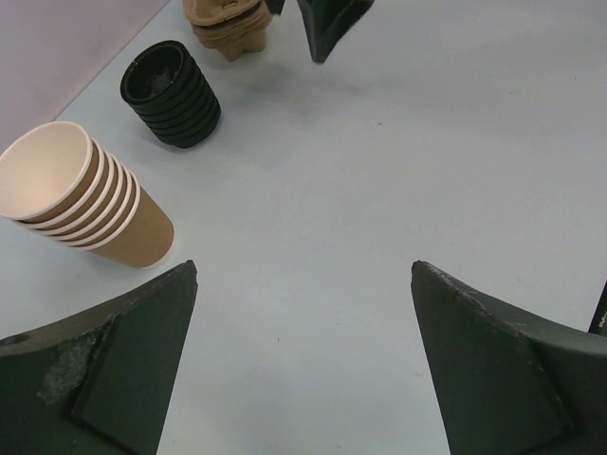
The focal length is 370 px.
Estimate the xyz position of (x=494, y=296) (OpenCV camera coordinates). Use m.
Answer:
(0.160, 0.056, 0.315)

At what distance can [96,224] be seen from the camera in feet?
0.978

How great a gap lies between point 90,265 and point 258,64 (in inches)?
13.13

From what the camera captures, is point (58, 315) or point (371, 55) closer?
point (58, 315)

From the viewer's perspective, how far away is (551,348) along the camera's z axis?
2.64 inches

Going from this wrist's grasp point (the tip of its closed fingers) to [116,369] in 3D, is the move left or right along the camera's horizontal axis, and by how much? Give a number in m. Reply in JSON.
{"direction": "left", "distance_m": 0.044}

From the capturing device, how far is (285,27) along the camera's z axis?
528 millimetres

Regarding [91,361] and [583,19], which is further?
[583,19]

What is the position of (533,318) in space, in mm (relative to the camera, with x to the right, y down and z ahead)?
(56, 22, 90)

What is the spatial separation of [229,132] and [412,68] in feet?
0.775

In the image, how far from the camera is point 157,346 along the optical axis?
11.2cm

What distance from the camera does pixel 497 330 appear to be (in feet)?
0.275

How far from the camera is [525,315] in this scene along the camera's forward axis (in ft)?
0.303

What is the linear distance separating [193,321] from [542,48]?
0.484 metres

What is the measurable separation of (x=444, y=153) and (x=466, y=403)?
0.328m

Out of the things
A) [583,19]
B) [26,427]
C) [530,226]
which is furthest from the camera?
[583,19]

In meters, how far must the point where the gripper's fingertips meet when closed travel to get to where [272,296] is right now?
0.214

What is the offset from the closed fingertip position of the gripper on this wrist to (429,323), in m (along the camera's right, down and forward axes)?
(0.045, 0.015, -0.020)

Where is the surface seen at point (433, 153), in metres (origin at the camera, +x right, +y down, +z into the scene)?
(0.133, -0.081, 0.388)

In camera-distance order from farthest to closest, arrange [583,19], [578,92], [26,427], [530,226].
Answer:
[583,19], [578,92], [530,226], [26,427]

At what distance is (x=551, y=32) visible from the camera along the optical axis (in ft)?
1.388

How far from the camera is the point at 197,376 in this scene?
338 millimetres

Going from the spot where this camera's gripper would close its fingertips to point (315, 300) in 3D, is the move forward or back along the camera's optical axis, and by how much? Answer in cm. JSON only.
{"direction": "forward", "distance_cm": 19.7}

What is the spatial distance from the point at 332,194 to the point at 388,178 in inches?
2.38

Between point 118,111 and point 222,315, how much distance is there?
358 mm

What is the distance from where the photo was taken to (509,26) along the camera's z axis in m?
0.440

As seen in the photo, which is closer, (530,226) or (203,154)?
(530,226)
